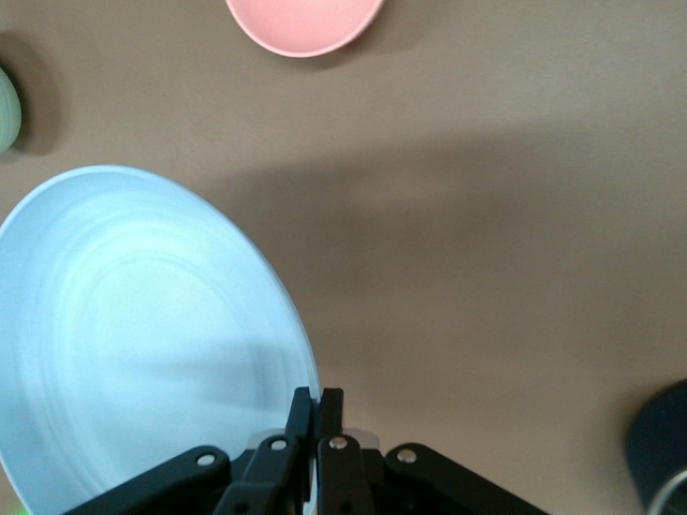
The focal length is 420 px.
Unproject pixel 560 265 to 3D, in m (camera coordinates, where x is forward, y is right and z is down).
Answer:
(0.346, 0.180, 0.005)

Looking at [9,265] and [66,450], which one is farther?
[66,450]

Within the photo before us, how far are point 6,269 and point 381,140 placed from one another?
0.28 meters

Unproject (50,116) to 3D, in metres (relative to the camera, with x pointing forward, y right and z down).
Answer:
(0.485, -0.348, -0.168)

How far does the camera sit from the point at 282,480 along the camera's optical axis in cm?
9.9

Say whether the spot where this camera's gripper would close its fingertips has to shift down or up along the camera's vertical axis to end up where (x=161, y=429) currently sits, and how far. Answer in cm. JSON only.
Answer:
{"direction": "down", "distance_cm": 3.1}

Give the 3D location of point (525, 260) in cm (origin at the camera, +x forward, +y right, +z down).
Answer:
(35.4, 15.3, 0.1)

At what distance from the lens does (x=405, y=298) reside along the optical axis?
0.40 metres

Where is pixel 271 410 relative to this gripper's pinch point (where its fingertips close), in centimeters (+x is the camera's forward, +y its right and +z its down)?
(3.0, -2.4, 1.1)

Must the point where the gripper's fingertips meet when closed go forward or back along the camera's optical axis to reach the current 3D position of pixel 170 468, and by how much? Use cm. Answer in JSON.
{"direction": "back", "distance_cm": 5.8}

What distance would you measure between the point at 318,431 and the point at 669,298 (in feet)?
1.09

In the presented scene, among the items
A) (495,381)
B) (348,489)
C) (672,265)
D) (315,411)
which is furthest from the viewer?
(495,381)

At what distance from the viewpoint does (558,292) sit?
0.35 m

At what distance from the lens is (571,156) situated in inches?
12.60

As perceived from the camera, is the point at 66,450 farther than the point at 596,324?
No

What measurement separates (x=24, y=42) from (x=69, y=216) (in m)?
0.42

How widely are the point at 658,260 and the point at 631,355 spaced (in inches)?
3.37

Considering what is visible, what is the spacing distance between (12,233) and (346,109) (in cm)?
26.4

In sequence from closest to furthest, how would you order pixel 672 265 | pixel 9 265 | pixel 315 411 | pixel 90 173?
pixel 315 411 → pixel 90 173 → pixel 9 265 → pixel 672 265

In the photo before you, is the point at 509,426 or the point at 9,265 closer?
the point at 9,265

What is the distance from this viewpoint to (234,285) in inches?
7.39

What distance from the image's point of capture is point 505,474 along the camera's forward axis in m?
0.42

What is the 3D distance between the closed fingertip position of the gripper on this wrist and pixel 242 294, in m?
0.06

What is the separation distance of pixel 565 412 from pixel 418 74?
12.99 inches

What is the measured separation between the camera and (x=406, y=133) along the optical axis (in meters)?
0.36

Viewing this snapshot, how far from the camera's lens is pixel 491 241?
36.0cm

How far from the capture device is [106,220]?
19.7cm
